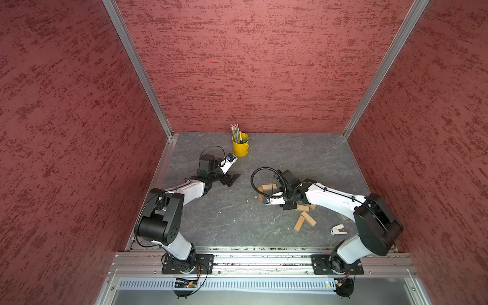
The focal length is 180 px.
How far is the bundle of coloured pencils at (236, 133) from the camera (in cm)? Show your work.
Opposite edges: (235, 123), (238, 143)
Physical span: about 11.3 cm
Span in the image = sqrt((238 - 235)^2 + (143 - 123)^2) = 20 px
Distance from the camera = focal length * physical span / span in the image = 180 * 11.3 / 20 = 101.7 cm
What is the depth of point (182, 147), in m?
1.161
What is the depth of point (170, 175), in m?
1.032
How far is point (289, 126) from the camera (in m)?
1.219
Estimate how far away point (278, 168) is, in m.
1.071
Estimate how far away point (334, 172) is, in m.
1.053
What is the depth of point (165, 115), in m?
1.155
